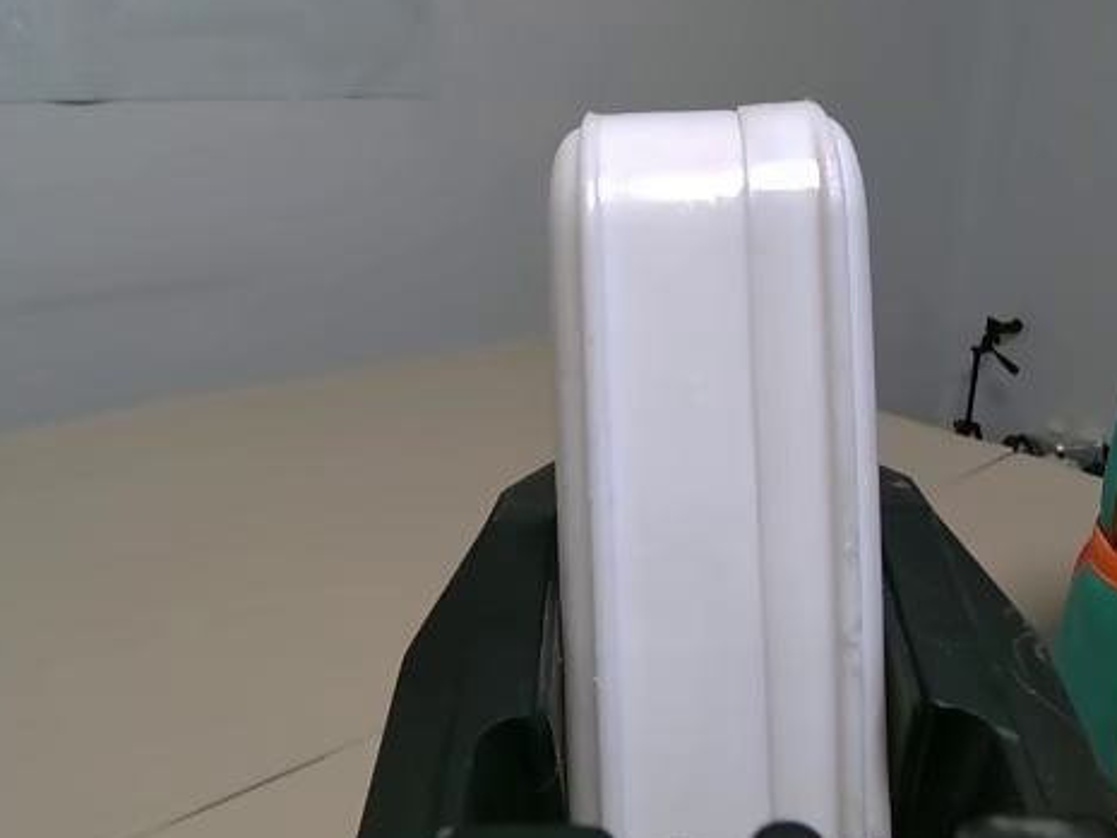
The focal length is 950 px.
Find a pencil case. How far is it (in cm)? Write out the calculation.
Position in the image: (714, 423)
Edges: (559, 493), (876, 482)
Span in pixels = √((876 - 559)² + (493 - 482)²) = 317 px
Actual span ≈ 2.8 cm
Distance from the camera = focal length · actual span / span in pixels = 950 · 2.8 / 317 = 8.4 cm
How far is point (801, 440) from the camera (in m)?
0.084
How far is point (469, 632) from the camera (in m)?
0.084
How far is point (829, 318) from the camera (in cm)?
8.4
